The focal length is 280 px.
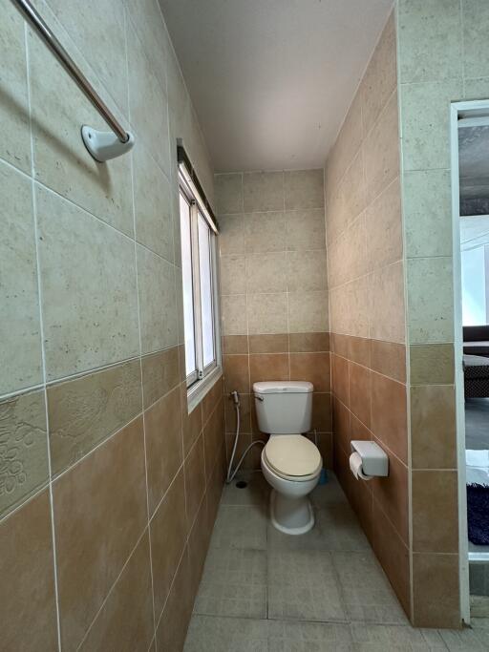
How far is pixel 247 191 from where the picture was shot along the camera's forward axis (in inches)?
85.6

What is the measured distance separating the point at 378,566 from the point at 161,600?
1079mm

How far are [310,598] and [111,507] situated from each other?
3.74 ft

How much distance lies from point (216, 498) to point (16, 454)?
1.61 meters

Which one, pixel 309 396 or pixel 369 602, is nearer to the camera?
pixel 369 602

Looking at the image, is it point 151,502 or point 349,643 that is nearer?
point 151,502

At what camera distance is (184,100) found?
1337 millimetres

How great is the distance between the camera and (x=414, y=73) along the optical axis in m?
1.06

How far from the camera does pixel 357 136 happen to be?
1478 millimetres

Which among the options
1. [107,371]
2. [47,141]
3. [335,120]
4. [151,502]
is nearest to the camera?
[47,141]

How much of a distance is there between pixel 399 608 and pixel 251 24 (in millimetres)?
2435

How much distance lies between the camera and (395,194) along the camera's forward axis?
3.67 ft

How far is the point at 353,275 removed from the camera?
1621mm

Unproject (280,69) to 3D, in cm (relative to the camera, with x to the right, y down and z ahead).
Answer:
(17, -120, 131)

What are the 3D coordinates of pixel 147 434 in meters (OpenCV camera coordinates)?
(-0.28, 0.31, 0.79)

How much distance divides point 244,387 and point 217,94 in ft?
6.02

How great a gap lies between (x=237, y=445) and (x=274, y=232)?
1.68m

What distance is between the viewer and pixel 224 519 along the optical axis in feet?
5.53

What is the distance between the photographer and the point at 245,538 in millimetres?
1539

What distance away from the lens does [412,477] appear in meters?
1.09

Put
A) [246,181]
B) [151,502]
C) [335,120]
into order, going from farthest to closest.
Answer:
[246,181]
[335,120]
[151,502]

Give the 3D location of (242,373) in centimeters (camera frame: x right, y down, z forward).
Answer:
(-2, 37, 220)

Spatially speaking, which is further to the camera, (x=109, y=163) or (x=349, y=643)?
(x=349, y=643)
